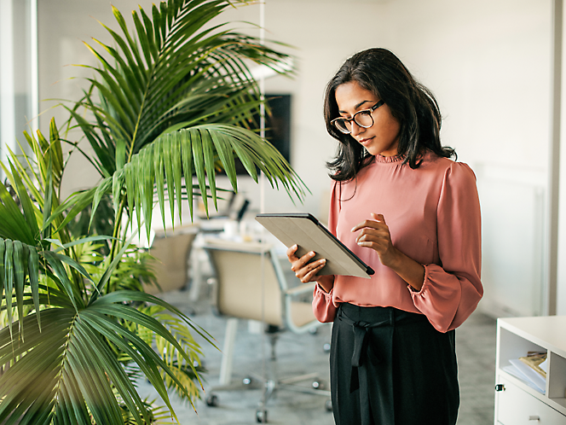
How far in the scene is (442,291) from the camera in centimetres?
104

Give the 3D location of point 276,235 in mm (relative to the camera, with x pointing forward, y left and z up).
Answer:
(1150, 16, -56)

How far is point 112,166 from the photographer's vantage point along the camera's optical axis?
156 cm

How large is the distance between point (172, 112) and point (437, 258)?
1.07m

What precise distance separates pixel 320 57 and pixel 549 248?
160 cm

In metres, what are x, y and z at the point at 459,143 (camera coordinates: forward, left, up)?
(2.49, -0.95, 0.37)

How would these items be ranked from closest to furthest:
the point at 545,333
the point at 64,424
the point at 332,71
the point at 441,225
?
the point at 64,424, the point at 441,225, the point at 545,333, the point at 332,71

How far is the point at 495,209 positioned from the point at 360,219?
1.69 m

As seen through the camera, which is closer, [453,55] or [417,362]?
[417,362]

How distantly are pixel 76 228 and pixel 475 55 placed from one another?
7.07 ft

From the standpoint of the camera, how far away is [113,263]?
1.23 metres

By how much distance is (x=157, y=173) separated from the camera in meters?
1.11

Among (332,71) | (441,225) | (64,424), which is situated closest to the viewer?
(64,424)

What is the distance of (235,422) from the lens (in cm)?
221

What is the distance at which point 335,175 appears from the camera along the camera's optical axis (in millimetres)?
1289

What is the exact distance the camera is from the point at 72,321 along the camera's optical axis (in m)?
1.04

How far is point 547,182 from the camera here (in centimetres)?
247

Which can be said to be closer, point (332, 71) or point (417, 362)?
point (417, 362)

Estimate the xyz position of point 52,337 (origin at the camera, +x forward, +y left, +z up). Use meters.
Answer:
(0.97, 0.49, -0.26)

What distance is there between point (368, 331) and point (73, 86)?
1.99 metres

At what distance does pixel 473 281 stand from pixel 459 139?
1588 mm

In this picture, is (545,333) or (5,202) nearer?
(5,202)

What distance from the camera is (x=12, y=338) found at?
2.93 feet
